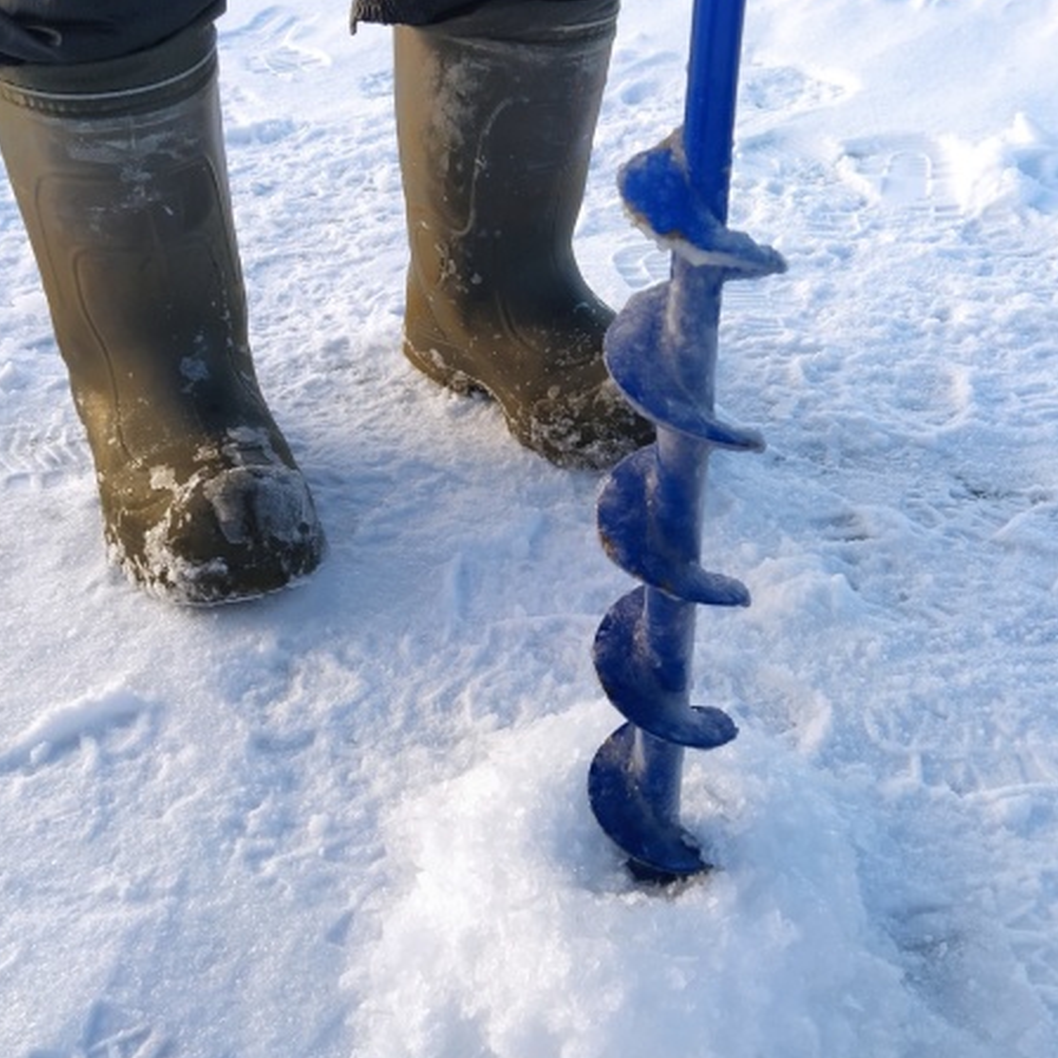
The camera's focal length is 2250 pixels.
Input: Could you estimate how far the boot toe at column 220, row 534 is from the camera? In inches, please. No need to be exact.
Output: Approximately 54 inches.
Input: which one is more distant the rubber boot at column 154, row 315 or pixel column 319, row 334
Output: Pixel column 319, row 334 is further away.
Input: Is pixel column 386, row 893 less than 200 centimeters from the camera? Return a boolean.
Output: True
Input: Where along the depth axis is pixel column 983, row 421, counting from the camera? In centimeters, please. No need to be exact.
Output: Looks like 156 centimeters.
